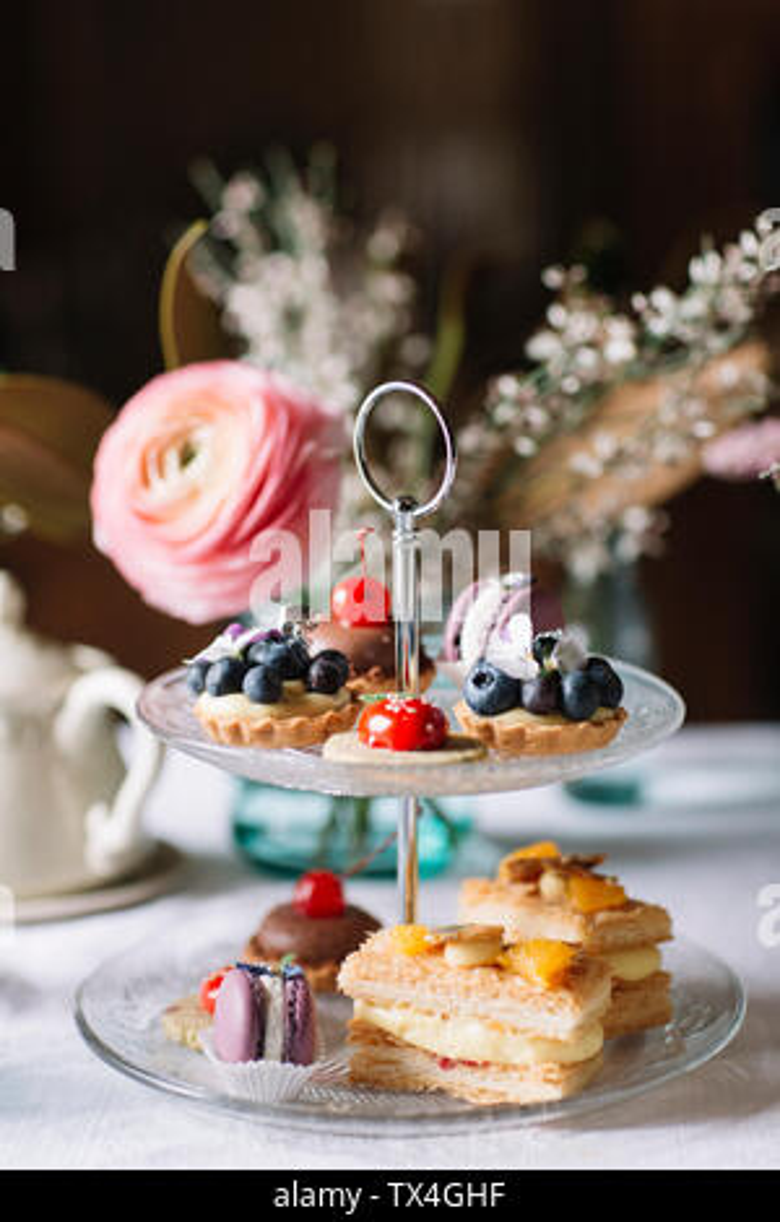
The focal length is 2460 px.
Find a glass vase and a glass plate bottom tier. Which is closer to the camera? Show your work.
Glass vase: pixel (617, 640), depth ≈ 135.9 cm
Glass plate bottom tier: pixel (378, 1114), depth ≈ 92.7 cm
Depths: 92.7 < 135.9
Closer to the camera: glass plate bottom tier
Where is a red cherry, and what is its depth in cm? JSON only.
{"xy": [404, 724], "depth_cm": 94.7}
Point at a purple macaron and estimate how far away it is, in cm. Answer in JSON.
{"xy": [263, 1015], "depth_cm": 94.8}
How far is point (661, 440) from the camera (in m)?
1.189
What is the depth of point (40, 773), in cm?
117.0
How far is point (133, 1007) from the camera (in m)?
1.034
